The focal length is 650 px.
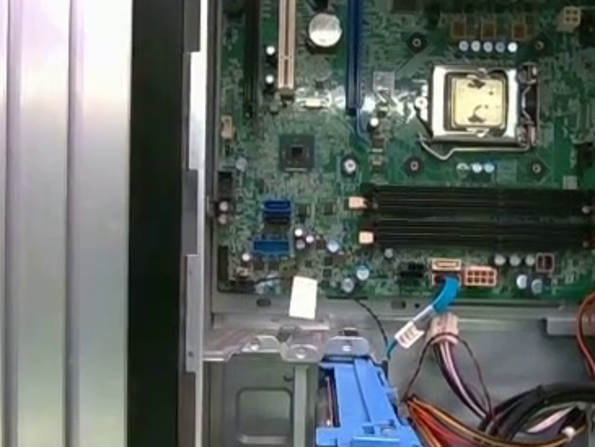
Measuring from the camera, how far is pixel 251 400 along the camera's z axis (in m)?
0.41

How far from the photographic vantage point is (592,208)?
383 mm

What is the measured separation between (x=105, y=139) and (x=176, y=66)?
196 millimetres

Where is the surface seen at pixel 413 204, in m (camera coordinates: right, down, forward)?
(0.071, -0.011, 0.393)

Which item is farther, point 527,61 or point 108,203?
point 108,203

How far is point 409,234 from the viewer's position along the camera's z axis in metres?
0.39

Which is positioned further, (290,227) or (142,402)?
(290,227)

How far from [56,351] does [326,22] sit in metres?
0.27

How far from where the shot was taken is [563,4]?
401 mm

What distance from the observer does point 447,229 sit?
39.1 cm

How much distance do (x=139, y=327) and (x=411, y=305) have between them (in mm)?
207

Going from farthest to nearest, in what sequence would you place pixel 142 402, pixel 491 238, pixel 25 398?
pixel 25 398 > pixel 491 238 > pixel 142 402

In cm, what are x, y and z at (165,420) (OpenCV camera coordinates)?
(-5.0, 7.4, 24.0)

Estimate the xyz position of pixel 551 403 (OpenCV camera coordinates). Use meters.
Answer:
(0.141, 0.100, 0.343)

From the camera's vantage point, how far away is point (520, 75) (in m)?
0.40

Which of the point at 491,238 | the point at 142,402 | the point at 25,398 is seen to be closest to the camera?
the point at 142,402

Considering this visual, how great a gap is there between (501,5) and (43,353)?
36.4 cm

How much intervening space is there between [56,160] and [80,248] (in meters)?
0.06

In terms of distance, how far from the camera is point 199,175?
0.25m

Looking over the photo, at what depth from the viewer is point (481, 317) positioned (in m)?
0.40

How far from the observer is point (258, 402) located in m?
0.41

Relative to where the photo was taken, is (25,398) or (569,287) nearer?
(569,287)

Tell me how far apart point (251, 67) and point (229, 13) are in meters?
0.04
